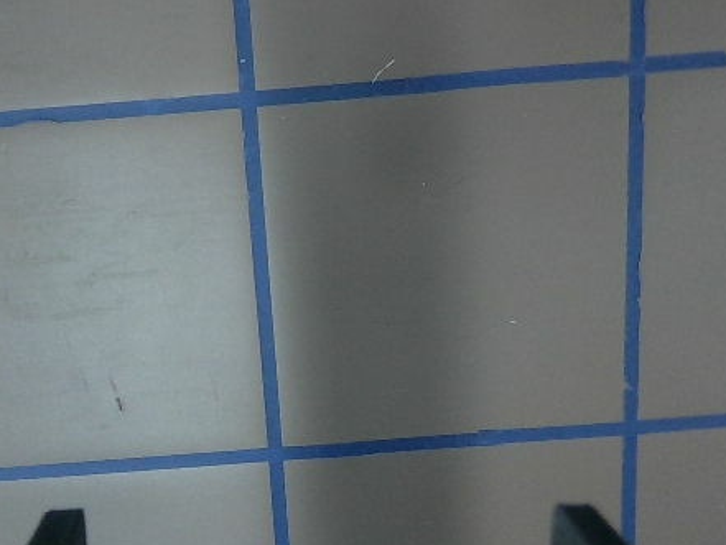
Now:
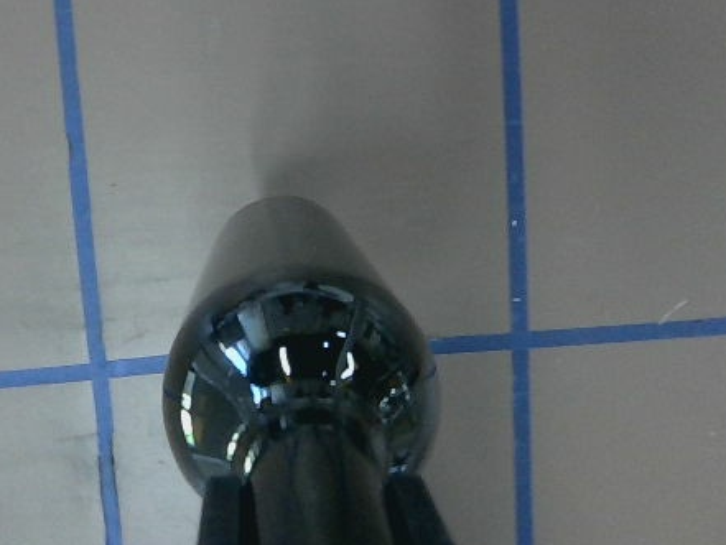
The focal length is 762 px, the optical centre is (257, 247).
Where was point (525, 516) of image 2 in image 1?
[259, 262]
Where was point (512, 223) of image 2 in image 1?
out of view
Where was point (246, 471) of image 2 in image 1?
moved
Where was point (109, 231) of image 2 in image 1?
out of view
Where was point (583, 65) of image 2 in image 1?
out of view
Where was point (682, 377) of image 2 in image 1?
[393, 132]
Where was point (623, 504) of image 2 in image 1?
[345, 250]
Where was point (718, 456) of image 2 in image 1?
[427, 205]
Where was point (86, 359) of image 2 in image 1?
out of view
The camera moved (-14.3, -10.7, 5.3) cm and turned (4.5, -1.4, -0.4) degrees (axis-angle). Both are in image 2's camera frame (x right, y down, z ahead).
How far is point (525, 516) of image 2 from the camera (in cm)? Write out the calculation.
In image 1: (259, 262)
Lens distortion: small
With the camera's turn undone = (259, 262) rotated by (-4.5, 1.4, 0.4) degrees = (277, 322)
Parallax in x = 277 - 525 = -248 px
Pixels from centre = 277 - 257 = 20 px
Depth = (focal length * move right - pixels from centre * move ahead) / parallax = (762 * (-14.3) - 20 * 5.3) / (-248) = (-10896.6 - 106) / (-248) = -11002.6 / (-248) = 44.4 cm
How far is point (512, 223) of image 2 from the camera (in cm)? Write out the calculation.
In image 1: out of view, so can't triangulate
Depth by eye ~ 42.3 cm
